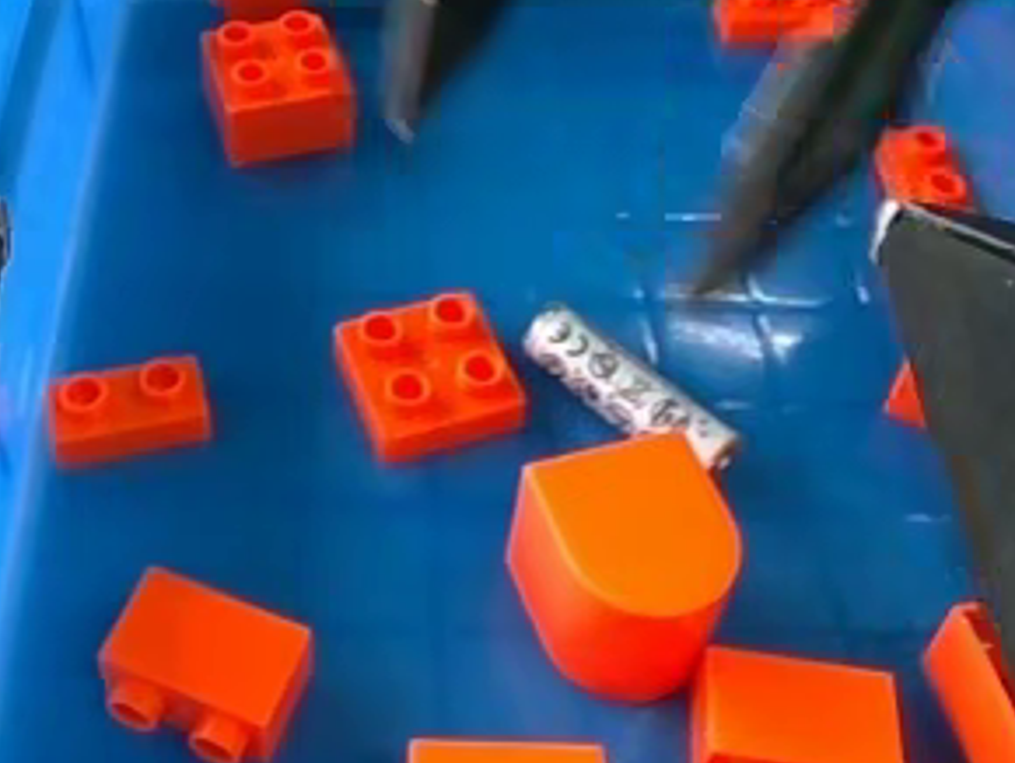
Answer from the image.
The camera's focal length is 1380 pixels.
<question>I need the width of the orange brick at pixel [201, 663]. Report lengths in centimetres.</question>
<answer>Just about 2.1 centimetres.</answer>
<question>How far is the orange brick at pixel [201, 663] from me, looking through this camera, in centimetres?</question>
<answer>21.4 centimetres or so.</answer>
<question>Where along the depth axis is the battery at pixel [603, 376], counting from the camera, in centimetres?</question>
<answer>Around 26.2 centimetres.</answer>
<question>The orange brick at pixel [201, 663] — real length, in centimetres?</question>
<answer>Somewhere around 3.1 centimetres.</answer>
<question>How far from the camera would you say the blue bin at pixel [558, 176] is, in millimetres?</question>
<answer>It's roughly 318 millimetres from the lens.</answer>
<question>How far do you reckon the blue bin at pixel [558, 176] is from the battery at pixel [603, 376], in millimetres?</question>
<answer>~68 millimetres</answer>
